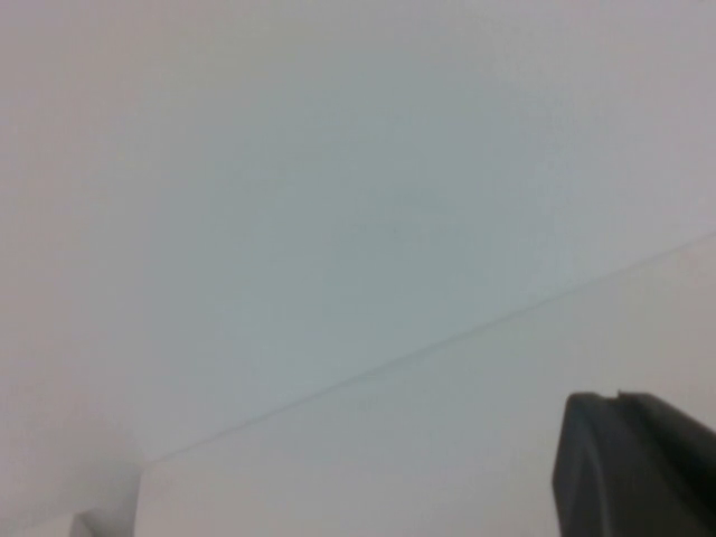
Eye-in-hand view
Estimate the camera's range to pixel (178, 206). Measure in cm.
52.8 centimeters
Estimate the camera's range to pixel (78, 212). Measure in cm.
51.5 centimeters
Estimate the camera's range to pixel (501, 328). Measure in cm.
62.6 centimeters
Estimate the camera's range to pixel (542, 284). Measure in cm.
62.8 centimeters
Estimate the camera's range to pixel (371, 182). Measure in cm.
55.0 centimeters
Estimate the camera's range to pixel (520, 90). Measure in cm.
54.1 centimeters
